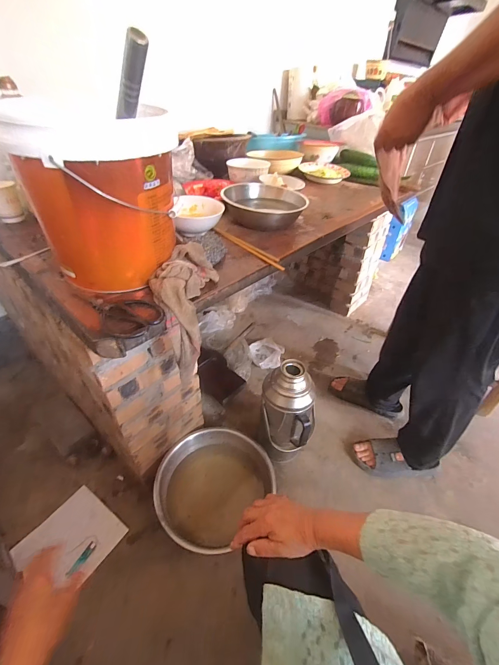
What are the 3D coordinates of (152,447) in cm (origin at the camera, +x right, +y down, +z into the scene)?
(-26.7, 31.6, 81.7)

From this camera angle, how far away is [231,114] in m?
1.509

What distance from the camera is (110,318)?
1.642 feet

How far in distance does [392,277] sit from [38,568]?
2208mm

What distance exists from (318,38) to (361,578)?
8.995 ft

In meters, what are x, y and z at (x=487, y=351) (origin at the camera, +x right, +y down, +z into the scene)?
(0.507, 0.041, 0.631)

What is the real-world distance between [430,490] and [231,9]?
2.489 metres

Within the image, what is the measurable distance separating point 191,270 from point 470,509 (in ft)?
3.452

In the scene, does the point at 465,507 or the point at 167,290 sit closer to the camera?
the point at 167,290

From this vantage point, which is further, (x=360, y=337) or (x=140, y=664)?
(x=360, y=337)

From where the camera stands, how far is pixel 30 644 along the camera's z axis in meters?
0.321

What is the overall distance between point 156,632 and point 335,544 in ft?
1.838

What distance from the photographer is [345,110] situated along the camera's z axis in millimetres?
1412

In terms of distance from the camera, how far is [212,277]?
1.999 ft

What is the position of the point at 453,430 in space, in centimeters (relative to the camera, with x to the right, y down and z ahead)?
(53.9, 26.1, 78.6)

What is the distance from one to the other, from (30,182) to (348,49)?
2.477 meters

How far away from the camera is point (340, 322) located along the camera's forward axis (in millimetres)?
1567

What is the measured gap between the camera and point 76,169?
15.65 inches

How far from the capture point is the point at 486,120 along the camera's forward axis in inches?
19.03

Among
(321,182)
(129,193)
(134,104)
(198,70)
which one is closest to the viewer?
(134,104)

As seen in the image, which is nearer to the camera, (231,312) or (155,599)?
(155,599)

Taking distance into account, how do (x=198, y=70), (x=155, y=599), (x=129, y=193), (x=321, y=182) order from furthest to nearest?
(x=198, y=70), (x=321, y=182), (x=155, y=599), (x=129, y=193)

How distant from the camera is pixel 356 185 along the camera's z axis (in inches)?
47.50
